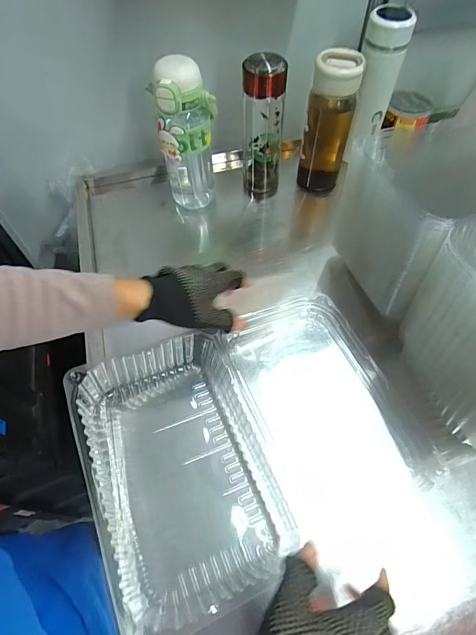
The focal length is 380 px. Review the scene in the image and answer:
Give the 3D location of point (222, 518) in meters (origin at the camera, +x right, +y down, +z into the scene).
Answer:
(-0.017, 0.215, 0.403)

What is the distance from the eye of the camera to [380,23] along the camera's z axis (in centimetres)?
49.2

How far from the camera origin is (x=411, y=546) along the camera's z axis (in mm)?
398

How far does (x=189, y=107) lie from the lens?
1.674ft

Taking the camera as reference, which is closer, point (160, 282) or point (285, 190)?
point (160, 282)

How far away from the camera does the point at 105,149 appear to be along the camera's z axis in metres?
0.693

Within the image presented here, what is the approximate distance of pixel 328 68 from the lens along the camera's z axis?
0.500 meters

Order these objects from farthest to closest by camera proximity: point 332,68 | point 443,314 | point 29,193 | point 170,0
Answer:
point 29,193 > point 332,68 > point 170,0 > point 443,314

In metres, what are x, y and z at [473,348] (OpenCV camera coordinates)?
(0.226, 0.029, 0.361)

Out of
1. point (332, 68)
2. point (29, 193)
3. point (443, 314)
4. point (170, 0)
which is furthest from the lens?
point (29, 193)

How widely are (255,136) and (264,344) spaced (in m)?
0.334

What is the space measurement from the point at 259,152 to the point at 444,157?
271mm

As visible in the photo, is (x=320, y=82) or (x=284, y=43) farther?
(x=284, y=43)

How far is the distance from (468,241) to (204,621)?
0.405 m

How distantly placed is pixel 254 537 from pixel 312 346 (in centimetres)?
24.3

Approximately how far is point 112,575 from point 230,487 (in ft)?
0.472

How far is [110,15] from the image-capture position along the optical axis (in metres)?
0.499

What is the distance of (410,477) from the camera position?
423 millimetres

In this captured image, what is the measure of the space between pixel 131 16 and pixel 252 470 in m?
0.584

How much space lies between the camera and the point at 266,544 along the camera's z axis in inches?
15.43

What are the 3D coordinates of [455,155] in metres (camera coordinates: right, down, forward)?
(0.295, -0.219, 0.511)

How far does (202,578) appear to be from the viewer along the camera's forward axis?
37.1cm

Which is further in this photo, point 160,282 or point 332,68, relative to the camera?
point 332,68
